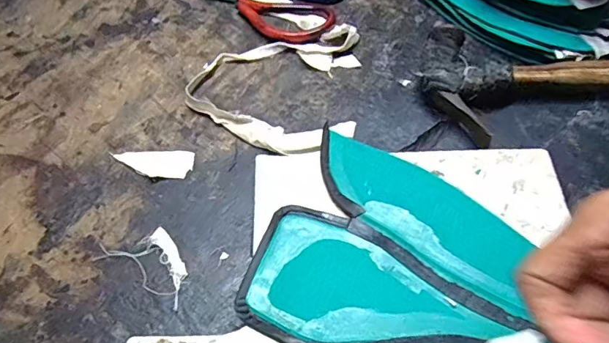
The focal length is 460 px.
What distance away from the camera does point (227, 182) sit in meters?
0.38

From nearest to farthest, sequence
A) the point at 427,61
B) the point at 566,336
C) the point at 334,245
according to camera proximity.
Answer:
the point at 566,336 → the point at 334,245 → the point at 427,61

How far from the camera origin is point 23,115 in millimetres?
417

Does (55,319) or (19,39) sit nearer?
(55,319)

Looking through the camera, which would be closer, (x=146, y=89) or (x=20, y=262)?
(x=20, y=262)

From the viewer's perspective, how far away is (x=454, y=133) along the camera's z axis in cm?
39.3

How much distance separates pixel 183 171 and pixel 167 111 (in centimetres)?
6.9

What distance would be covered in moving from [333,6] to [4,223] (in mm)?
360

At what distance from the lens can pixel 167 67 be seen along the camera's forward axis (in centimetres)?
44.3

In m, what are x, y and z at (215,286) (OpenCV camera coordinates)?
(-0.064, 0.082, 0.330)

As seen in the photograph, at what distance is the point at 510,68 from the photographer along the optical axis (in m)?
0.39

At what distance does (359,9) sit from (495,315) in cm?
32.5

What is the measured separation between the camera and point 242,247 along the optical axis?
34.5cm

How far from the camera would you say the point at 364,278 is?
0.30 meters

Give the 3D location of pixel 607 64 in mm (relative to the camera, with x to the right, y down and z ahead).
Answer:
(252, -89, 396)

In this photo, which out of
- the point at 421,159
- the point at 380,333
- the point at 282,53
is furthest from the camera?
the point at 282,53

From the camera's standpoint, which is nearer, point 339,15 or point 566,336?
point 566,336

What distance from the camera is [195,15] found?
1.575 feet

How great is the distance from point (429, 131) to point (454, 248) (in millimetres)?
124

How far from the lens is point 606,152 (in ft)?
1.24

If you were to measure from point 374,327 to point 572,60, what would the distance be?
29.3cm

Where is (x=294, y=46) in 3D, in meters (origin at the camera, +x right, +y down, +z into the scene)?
(-0.010, -0.119, 0.445)

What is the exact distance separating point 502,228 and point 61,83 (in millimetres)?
400
